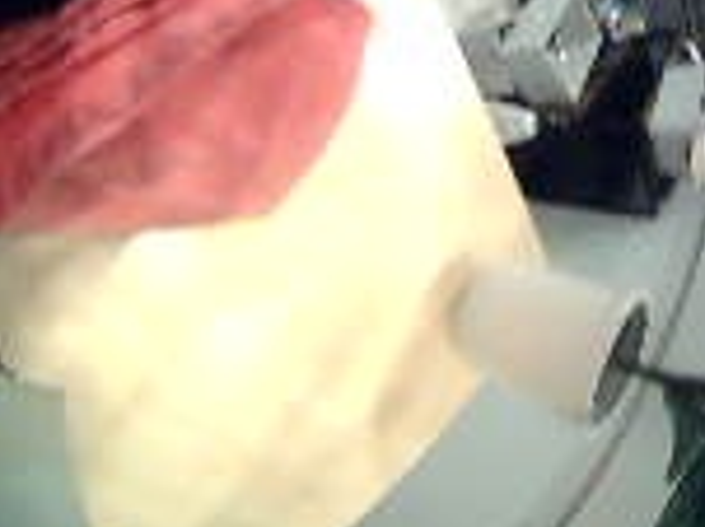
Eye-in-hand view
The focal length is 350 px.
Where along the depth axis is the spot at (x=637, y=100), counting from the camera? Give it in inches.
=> I'd estimate 39.9 inches.
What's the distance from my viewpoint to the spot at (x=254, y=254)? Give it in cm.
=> Roughly 33.3 centimeters.
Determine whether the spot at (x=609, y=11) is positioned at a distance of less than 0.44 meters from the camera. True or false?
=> false
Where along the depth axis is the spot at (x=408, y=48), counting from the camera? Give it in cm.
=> Roughly 32.8 centimeters from the viewpoint.
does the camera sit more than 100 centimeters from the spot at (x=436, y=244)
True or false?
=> false
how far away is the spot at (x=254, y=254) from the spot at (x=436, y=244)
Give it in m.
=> About 0.217 meters, straight-line.
